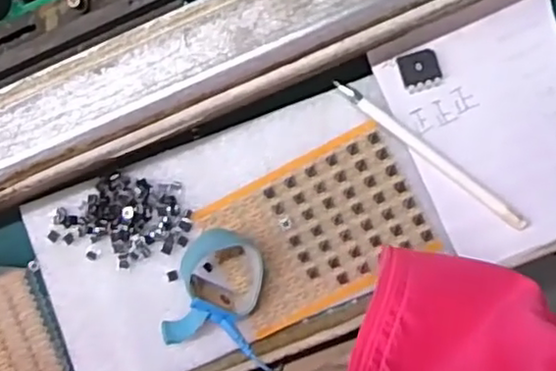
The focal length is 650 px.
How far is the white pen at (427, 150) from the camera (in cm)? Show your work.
Edge pixels: (334, 80), (525, 227)
Physical size across the view ≈ 13.9 cm
Apparent size = √((525 − 334)² + (227 − 80)²) = 241 px
Distance from the camera = focal length × physical size / apparent size = 650 × 13.9 / 241 = 37.5 cm
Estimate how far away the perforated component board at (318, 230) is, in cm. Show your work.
Edge pixels: (247, 322), (432, 224)
Physical size across the view ≈ 12.4 cm
Apparent size = √((432 − 247)² + (322 − 224)²) = 209 px
Distance from the camera = focal length × physical size / apparent size = 650 × 12.4 / 209 = 38.6 cm
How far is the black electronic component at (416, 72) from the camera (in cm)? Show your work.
Edge pixels: (400, 76), (439, 63)
Physical size across the view ≈ 2.4 cm
Apparent size = √((439 − 400)² + (76 − 63)²) = 41 px
Distance from the camera = focal length × physical size / apparent size = 650 × 2.4 / 41 = 38.0 cm
